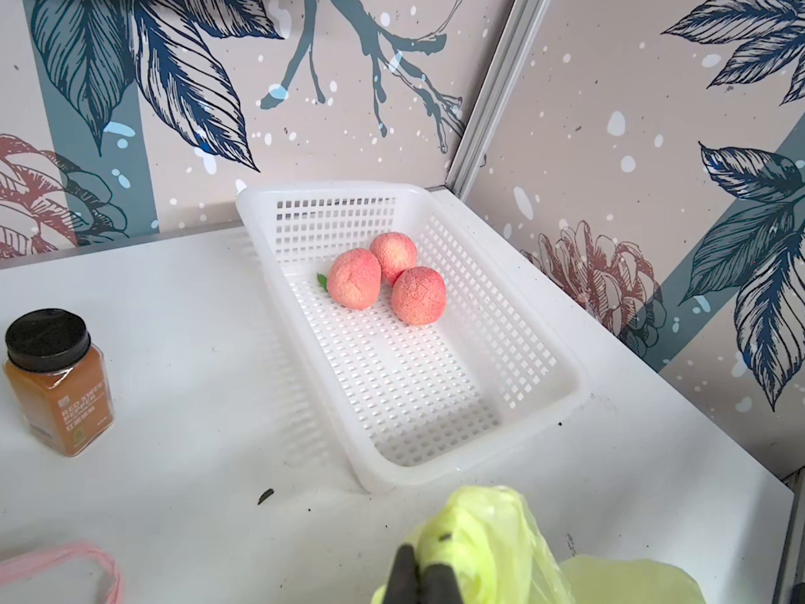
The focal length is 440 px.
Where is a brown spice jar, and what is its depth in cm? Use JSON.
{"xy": [55, 362], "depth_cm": 28.0}
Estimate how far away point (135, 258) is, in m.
0.491
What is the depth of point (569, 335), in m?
0.668
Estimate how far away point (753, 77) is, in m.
0.563
